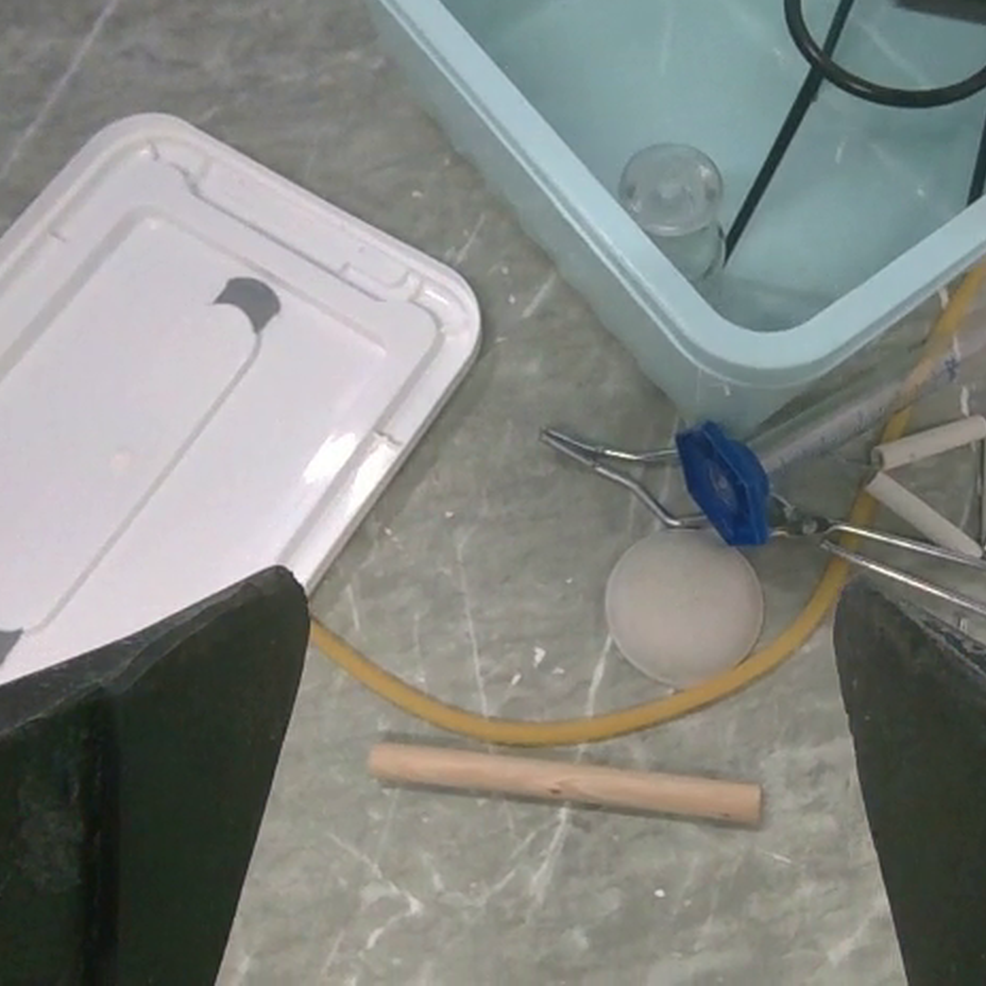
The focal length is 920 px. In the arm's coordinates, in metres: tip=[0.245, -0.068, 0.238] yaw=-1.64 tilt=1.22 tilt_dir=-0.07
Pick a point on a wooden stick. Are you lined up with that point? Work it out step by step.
Wooden stick: pixel (411, 763)
Spot straight below the gripper: (589, 713)
Error right in the image ≈ -0.068 m
Error up in the image ≈ -0.021 m
Image right, in the arm's axes = (cos(yaw), sin(yaw)) = (cos(-1.64), sin(-1.64)) = (-0.069, -0.998)
Image up, in the arm's axes = (-sin(yaw), cos(yaw)) = (0.998, -0.069)
Move = error right × image right + error up × image up = -0.068 × (-0.069, -0.998) + (-0.021) × (0.998, -0.069) = (-0.016, 0.069) m
New position = tip + move = (0.245, -0.068) + (-0.016, 0.069) = (0.229, 0.001) m
Length of the move = √((-0.016)² + 0.069²) = 0.071 m
Lined up (within 0.02 m)? 0.071 ≥ 0.02, so no
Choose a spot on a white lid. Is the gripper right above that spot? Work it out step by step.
White lid: pixel (141, 421)
Spot straight below the gripper: (589, 713)
Error right in the image ≈ -0.202 m
Error up in the image ≈ 0.122 m
Image right, in the arm's axes = (cos(yaw), sin(yaw)) = (cos(-1.64), sin(-1.64)) = (-0.069, -0.998)
Image up, in the arm's axes = (-sin(yaw), cos(yaw)) = (0.998, -0.069)
Move = error right × image right + error up × image up = -0.202 × (-0.069, -0.998) + 0.122 × (0.998, -0.069) = (0.136, 0.193) m
New position = tip + move = (0.245, -0.068) + (0.136, 0.193) = (0.381, 0.125) m
Length of the move = √(0.136² + 0.193²) = 0.236 m
Lined up (within 0.02 m)? 0.236 ≥ 0.02, so no
